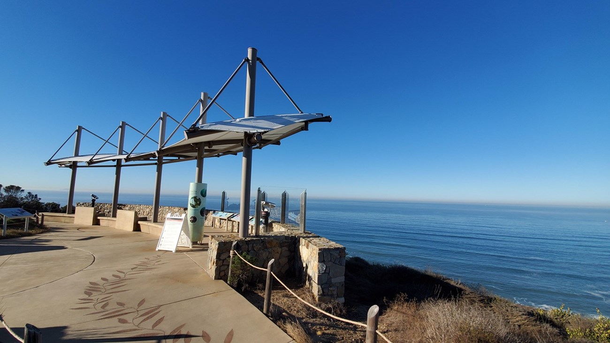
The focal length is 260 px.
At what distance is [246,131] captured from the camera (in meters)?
6.11

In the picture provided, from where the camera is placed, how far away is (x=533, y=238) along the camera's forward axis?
165ft

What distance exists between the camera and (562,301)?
19.5m

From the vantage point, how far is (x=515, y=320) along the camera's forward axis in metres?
6.88

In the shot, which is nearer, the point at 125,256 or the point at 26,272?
the point at 26,272

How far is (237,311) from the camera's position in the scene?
4.36 meters

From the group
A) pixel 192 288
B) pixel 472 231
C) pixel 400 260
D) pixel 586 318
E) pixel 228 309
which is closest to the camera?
pixel 228 309

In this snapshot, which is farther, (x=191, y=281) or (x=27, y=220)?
(x=27, y=220)

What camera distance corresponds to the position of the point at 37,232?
11734mm

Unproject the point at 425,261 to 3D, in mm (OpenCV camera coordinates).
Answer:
(13324, 9883, 28672)

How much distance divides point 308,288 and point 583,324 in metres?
8.25

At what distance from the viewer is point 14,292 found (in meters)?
4.90

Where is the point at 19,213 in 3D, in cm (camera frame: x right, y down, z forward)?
(-1254, 186, 1144)

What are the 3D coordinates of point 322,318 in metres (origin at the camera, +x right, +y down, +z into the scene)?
(0.34, 2.92, 5.16)

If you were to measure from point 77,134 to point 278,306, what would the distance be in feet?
68.1

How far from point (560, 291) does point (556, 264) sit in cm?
1317

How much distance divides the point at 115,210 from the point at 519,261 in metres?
40.8

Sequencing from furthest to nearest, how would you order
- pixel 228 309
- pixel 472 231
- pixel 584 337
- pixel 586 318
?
pixel 472 231 → pixel 586 318 → pixel 584 337 → pixel 228 309

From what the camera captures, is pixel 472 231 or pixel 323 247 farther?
pixel 472 231

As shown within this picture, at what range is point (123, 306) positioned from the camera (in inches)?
173

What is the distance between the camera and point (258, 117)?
6.92 m

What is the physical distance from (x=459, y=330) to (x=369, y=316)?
2692 millimetres

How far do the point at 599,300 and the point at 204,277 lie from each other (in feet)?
97.5
